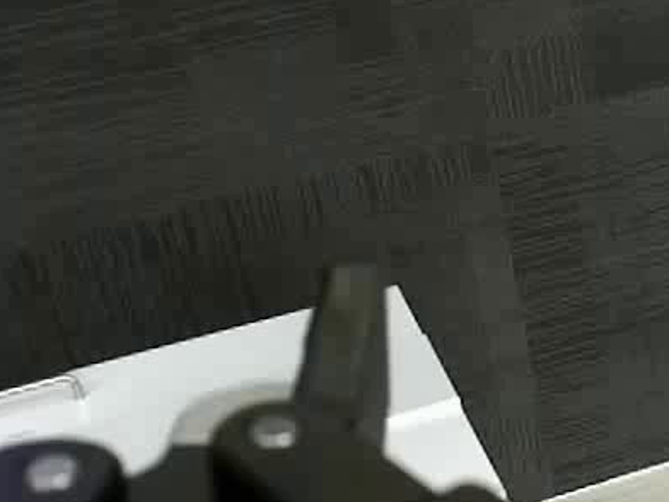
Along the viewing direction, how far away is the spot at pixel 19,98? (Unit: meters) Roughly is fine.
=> 1.4 m.
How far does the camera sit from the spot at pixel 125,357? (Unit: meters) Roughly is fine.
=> 1.5 m.
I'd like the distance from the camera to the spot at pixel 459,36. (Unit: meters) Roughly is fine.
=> 1.4 m.
